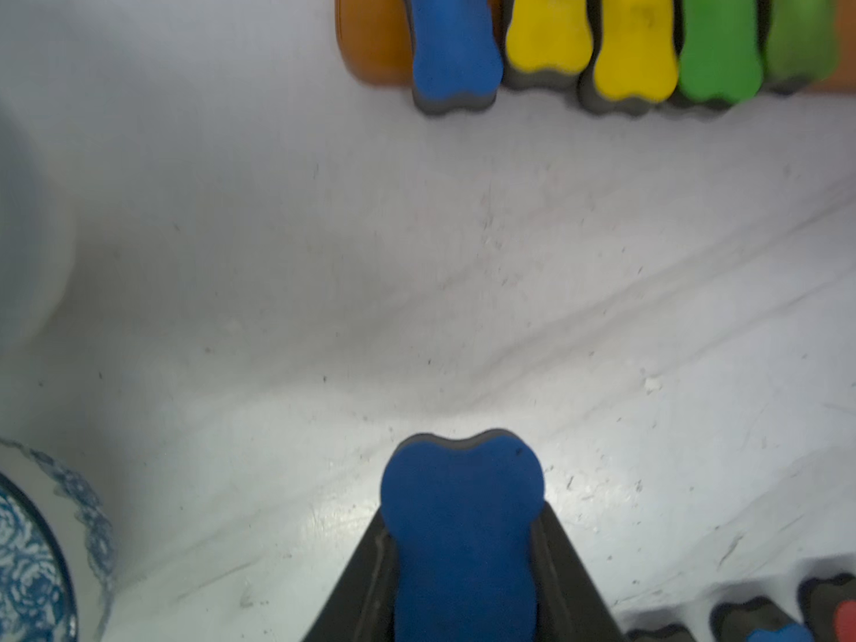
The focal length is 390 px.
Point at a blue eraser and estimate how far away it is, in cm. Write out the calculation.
Location: (461, 491)
Edge pixels: (392, 536), (529, 536)
Apparent span = 529 - 392 = 137 px
Physical span ≈ 2.8 cm
Distance = focal length × physical span / apparent span = 390 × 2.8 / 137 = 8.0 cm
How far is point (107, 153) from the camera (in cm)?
17.6
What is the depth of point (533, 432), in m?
0.19
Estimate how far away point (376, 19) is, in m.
0.18
